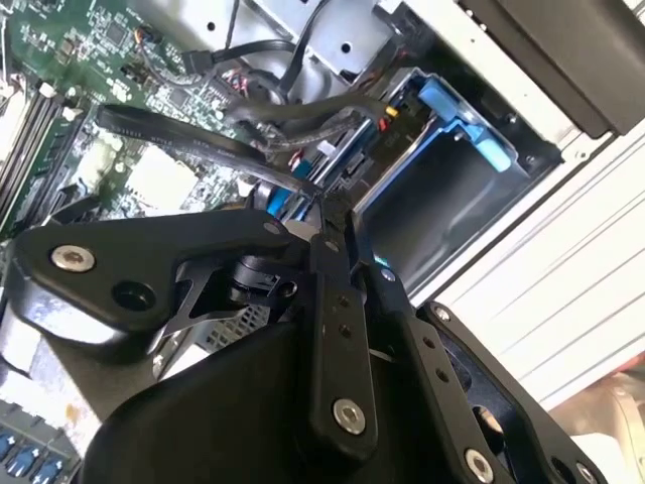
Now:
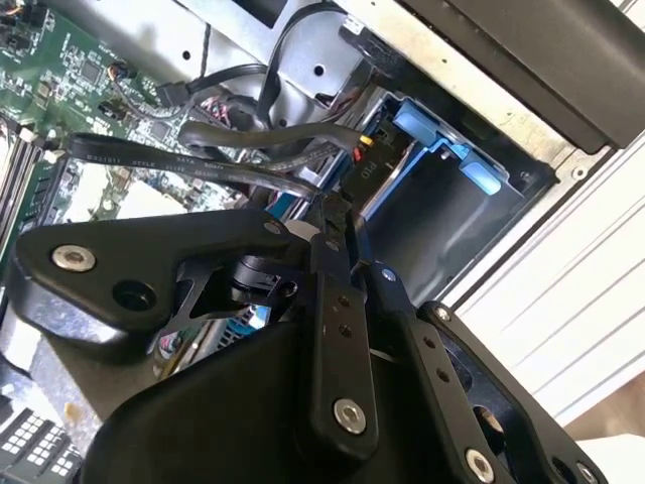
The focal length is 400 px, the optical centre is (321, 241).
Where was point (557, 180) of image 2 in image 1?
[562, 161]
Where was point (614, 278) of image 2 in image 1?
[597, 277]
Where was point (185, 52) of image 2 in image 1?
[210, 23]
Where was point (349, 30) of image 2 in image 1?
[383, 9]
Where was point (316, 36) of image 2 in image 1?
[348, 14]
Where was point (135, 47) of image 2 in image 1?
[161, 14]
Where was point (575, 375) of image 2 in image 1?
[553, 368]
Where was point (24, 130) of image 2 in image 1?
[45, 85]
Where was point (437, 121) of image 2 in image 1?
[458, 99]
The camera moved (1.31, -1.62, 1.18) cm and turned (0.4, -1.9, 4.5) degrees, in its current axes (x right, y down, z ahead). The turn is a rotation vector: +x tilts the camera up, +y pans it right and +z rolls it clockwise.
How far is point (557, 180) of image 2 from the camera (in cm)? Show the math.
In image 1: (562, 161)
Lens distortion: small
Without the rotation = (562, 161) rotated by (-0.4, 1.9, -4.5) degrees = (573, 143)
Shift in y = 143 - 180 = -37 px
Pixels from centre = 143 - 241 = -98 px
Depth = (focal length · move down - pixels from centre · move ahead) / shift = (400 · (-1.62) - (-98) · 1.18) / (-37) = (-648 - (-115.64)) / (-37) = -532.36 / (-37) = 14.4 cm
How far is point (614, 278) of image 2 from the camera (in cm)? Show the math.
In image 1: (597, 277)
Lens distortion: small
Without the rotation = (597, 277) rotated by (-0.4, 1.9, -4.5) degrees = (619, 258)
Shift in y = 258 - 278 = -20 px
Pixels from centre = 258 - 241 = 17 px
Depth = (focal length · move down - pixels from centre · move ahead) / shift = (400 · (-1.62) - 17 · 1.18) / (-20) = (-648 - 20.06) / (-20) = -668.06 / (-20) = 33.4 cm
